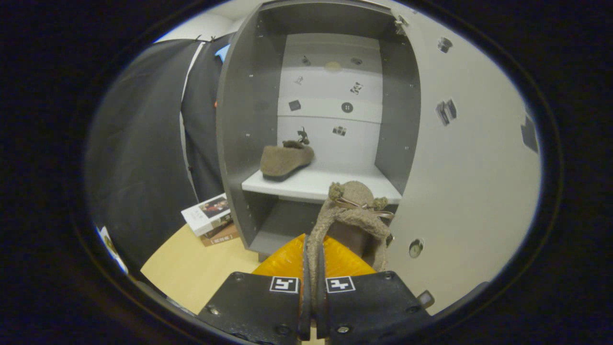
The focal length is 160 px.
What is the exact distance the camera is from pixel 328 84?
1.411 ft

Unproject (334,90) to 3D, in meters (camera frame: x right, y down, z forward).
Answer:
(0.078, -0.333, 0.437)

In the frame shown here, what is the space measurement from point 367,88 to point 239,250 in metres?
0.782

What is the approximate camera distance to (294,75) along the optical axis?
0.425 metres

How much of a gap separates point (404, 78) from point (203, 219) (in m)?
0.782

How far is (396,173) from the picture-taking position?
34.4 cm

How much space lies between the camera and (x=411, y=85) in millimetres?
231

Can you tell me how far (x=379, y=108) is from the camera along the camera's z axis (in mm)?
441

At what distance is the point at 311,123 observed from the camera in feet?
1.615

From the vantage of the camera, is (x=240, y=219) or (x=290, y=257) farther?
(x=240, y=219)

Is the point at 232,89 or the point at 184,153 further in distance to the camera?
the point at 184,153

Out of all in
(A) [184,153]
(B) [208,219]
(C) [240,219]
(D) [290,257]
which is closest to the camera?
(D) [290,257]

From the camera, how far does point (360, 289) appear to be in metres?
0.059

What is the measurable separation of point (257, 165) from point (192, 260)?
1.550 ft

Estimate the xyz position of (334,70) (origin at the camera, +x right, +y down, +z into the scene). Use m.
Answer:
(0.078, -0.422, 0.404)

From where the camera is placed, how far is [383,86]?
39.5 centimetres

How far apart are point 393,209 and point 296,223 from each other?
11.47 inches
